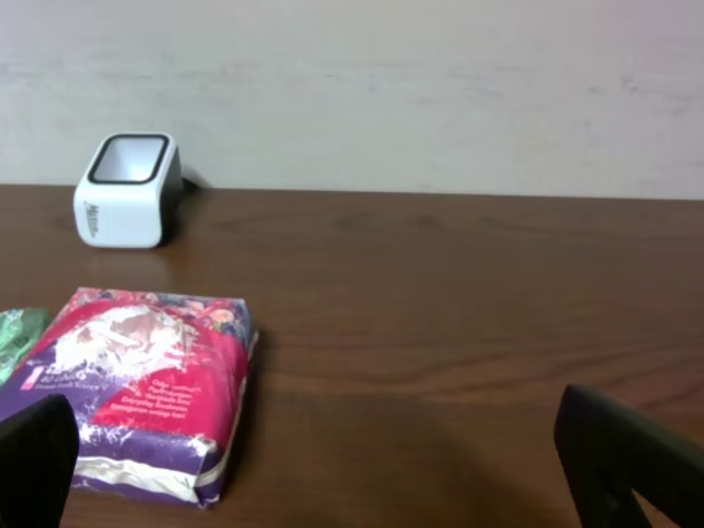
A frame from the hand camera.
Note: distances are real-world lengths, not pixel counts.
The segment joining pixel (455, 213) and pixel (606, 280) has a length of 17.4 cm.
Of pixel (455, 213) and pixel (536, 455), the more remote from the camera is pixel (455, 213).
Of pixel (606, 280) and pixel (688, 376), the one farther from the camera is pixel (606, 280).
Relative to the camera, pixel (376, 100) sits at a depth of 55.1 cm.
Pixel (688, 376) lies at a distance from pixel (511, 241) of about 20.2 cm.
